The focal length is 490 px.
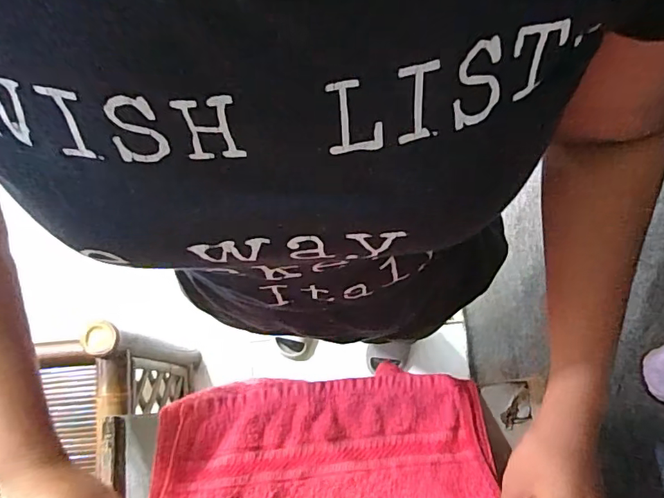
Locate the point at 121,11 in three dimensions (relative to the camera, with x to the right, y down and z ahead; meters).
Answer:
(-0.060, -0.068, 0.157)

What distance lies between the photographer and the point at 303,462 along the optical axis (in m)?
0.411

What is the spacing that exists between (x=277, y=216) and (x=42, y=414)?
10.43 inches

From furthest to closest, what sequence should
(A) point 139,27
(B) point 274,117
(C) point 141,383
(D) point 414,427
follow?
1. (C) point 141,383
2. (D) point 414,427
3. (B) point 274,117
4. (A) point 139,27

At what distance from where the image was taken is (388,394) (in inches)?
16.91

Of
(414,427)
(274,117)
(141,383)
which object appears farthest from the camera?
(141,383)

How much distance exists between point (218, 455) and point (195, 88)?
0.333 m

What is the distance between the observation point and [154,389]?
3.445ft

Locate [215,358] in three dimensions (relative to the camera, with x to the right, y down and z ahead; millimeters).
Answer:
(-309, 296, 1315)

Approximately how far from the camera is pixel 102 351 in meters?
0.902

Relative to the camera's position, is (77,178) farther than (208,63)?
Yes

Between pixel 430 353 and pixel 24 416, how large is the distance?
105.6cm

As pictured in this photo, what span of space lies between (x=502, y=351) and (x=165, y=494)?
0.801m

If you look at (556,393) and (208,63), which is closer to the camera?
(208,63)

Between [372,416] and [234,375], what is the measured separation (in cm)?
95.5

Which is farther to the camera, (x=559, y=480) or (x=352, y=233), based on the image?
(x=559, y=480)

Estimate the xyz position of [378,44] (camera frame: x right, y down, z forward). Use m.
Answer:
(0.016, -0.066, 0.169)

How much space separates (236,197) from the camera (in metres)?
0.210

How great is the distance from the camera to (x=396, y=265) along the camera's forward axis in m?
0.337

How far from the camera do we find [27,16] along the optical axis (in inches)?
6.36

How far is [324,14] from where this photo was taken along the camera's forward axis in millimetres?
161

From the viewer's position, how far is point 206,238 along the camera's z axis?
0.227 meters

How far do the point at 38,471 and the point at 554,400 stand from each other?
360 mm
